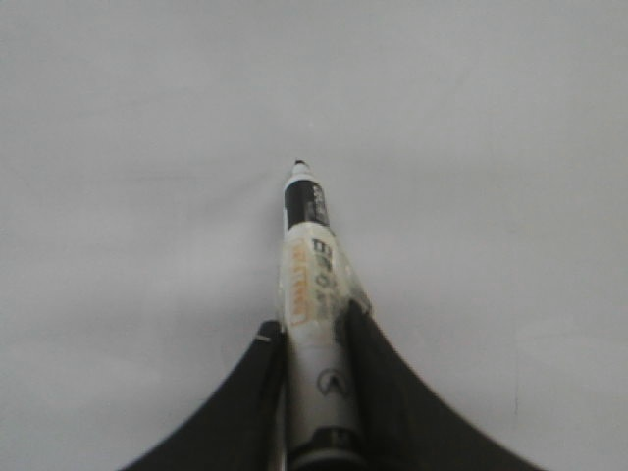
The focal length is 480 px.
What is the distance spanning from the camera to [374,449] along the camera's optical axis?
79 millimetres

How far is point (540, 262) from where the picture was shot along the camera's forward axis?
225 millimetres

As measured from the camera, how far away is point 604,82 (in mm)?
188

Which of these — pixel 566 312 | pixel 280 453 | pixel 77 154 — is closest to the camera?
pixel 280 453

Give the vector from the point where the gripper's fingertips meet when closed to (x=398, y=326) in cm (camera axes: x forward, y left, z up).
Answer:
(13.1, -4.2, -2.0)

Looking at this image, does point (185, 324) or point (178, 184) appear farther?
point (185, 324)

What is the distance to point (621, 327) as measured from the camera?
0.785 feet

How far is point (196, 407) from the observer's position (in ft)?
0.910

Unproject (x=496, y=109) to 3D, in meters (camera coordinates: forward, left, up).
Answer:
(0.194, -0.074, 0.046)

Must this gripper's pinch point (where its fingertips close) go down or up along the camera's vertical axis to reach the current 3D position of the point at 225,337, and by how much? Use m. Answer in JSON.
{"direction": "down", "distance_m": 0.027}

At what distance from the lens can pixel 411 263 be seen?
228mm

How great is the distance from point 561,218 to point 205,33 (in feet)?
0.554

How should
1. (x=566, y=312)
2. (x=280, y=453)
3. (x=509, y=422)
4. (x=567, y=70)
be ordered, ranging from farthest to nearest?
(x=509, y=422), (x=566, y=312), (x=567, y=70), (x=280, y=453)

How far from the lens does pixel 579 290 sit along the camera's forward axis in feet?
0.758

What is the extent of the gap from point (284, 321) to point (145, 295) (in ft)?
0.499

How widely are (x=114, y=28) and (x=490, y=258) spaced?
18.7cm

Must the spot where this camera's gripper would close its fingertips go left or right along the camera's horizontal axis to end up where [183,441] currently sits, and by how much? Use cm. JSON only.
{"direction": "left", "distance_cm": 2.1}

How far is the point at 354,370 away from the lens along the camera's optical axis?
0.097 metres

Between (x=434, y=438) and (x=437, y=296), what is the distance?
175 millimetres

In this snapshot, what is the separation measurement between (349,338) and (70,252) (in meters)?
0.178

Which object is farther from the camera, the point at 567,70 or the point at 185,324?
the point at 185,324

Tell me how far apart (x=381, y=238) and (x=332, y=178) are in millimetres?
38

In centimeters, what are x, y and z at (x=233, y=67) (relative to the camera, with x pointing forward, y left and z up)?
(19.2, 3.1, 6.2)

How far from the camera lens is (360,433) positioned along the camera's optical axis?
0.297ft

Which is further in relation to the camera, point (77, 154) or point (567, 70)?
point (77, 154)

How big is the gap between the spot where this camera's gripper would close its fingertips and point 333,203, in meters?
0.108

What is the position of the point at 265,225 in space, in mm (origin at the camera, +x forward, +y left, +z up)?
(223, 21, 0)
